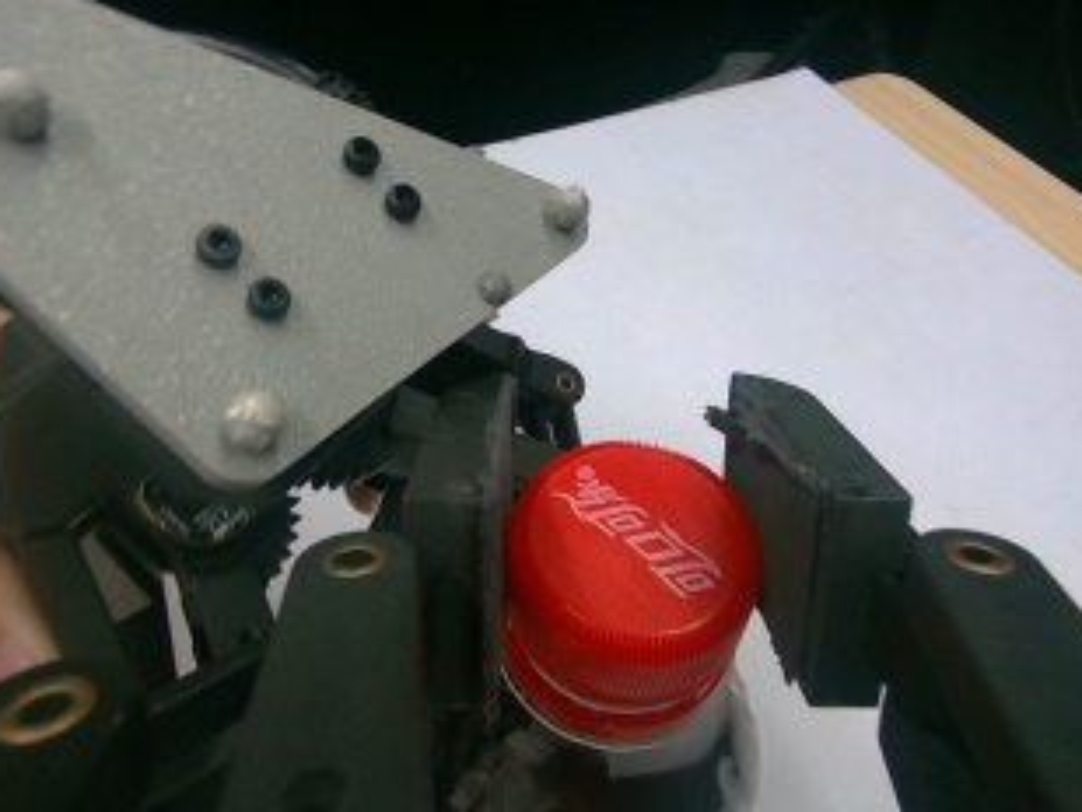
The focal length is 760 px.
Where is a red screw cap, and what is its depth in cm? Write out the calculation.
Position in the image: (625, 554)
Edges: (627, 751), (637, 443)
Size in the image = √((637 - 627)² + (751 - 443)²) = 308 px
Real size ≈ 4.3 cm
Depth = focal length · real size / size in the image = 760 · 4.3 / 308 = 10.6 cm
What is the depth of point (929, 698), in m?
0.08
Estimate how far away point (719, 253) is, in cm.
42.7
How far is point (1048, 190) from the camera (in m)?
0.49
